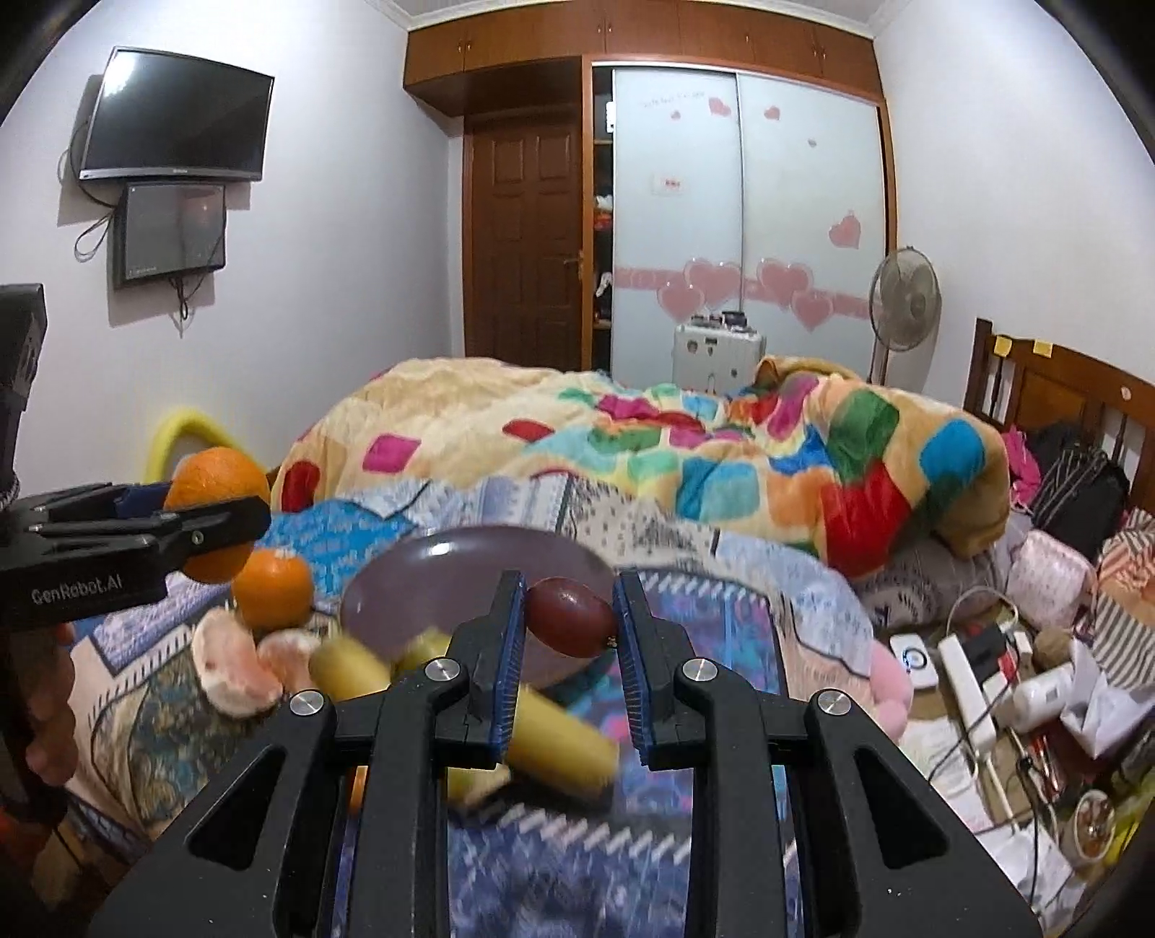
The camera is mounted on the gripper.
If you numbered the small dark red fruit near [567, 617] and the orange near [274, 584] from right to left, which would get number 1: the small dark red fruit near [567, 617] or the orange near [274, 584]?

the small dark red fruit

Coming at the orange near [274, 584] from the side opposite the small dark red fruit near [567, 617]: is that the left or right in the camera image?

left

